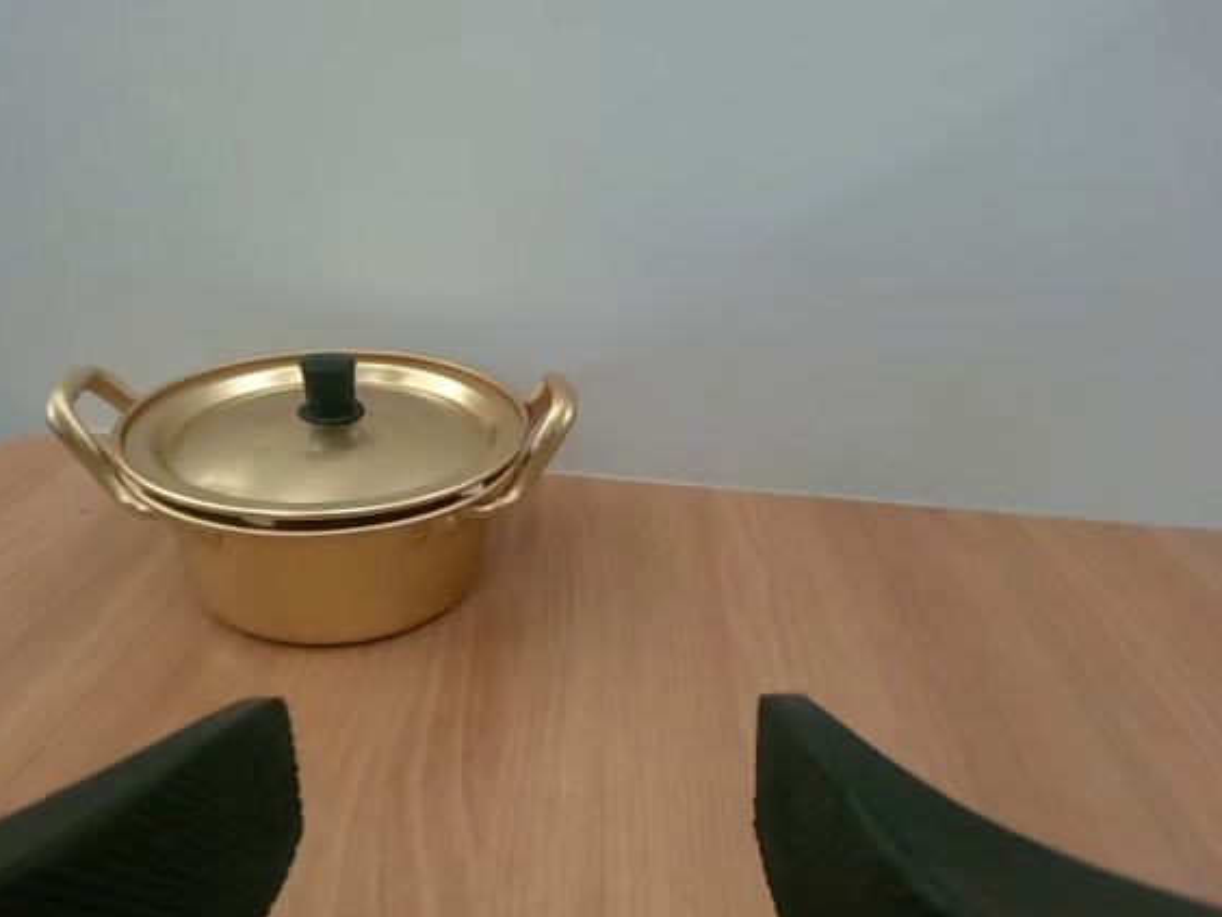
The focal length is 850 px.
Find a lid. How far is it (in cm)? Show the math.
Pixel: (293, 434)
Edges: (113, 436), (523, 436)
Apparent span = 523 − 113 = 410 px
Real span ≈ 16.4 cm
Distance from the camera = focal length × real span / apparent span = 850 × 16.4 / 410 = 34.0 cm
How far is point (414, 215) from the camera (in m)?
0.432
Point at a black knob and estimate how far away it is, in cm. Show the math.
Pixel: (328, 373)
Edges: (331, 354), (331, 425)
Apparent span = 425 − 354 = 71 px
Real span ≈ 3.0 cm
Distance from the camera = focal length × real span / apparent span = 850 × 3.0 / 71 = 35.9 cm
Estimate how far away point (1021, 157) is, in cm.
40.9
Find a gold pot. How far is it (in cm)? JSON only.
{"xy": [328, 488], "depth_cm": 31.8}
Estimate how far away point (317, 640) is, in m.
0.344
